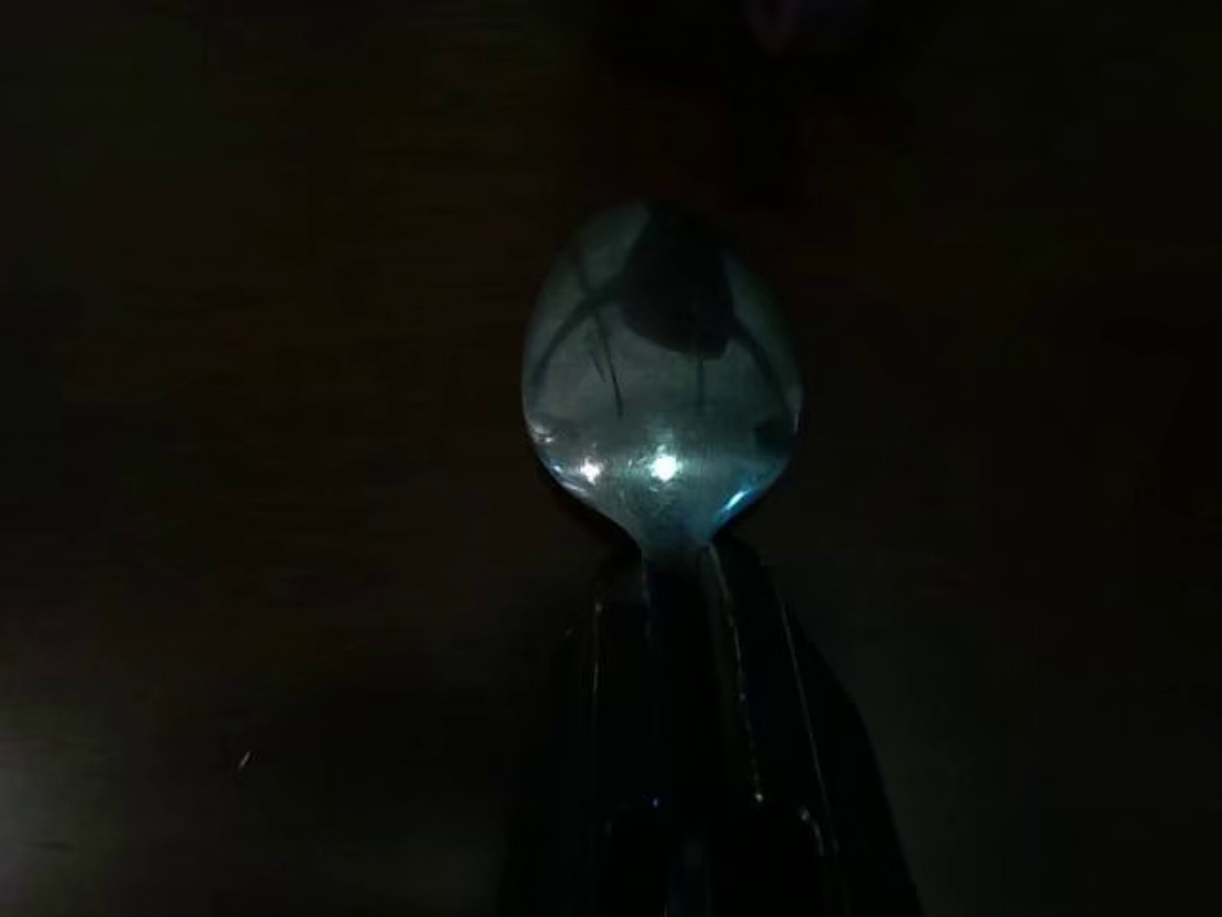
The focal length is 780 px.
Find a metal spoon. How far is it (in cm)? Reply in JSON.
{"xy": [661, 371], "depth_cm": 9.9}
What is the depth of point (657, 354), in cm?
9.9
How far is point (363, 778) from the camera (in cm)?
9.5
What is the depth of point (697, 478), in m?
0.096
